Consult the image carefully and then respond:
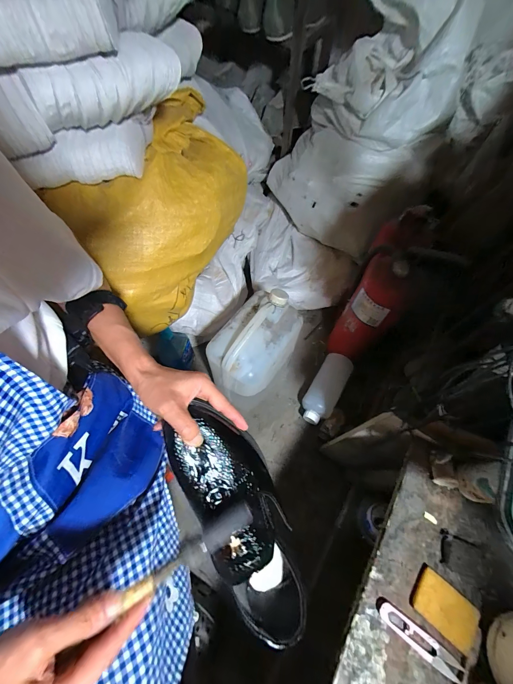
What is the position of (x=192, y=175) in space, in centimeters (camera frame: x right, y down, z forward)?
(-11.9, -30.9, 50.6)

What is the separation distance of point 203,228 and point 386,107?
0.54 m

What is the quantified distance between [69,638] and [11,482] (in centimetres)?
16.3

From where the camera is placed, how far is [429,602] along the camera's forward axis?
0.33 m

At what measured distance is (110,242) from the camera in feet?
1.54

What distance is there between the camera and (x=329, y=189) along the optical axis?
0.77 meters

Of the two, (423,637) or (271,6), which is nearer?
(423,637)

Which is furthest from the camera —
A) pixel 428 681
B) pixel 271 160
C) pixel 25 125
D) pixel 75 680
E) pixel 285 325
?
pixel 271 160

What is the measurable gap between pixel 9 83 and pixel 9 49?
0.06 meters

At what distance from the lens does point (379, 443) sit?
0.53m

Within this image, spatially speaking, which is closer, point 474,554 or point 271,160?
point 474,554

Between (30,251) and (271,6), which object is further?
(271,6)

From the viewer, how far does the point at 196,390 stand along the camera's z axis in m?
0.30

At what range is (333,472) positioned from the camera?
723mm

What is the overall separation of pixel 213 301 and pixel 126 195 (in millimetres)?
357

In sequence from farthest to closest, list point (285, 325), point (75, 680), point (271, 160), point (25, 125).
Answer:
point (271, 160)
point (285, 325)
point (25, 125)
point (75, 680)

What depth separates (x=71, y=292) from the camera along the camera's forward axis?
28.6cm

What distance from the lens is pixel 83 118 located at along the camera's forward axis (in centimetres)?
37.7

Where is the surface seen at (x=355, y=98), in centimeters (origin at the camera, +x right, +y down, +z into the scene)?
(23.7, -58.5, 65.2)

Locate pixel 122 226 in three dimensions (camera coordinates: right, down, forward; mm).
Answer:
(-229, -198, 466)

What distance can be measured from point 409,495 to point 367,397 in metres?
0.40

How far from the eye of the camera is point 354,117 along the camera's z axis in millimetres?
688
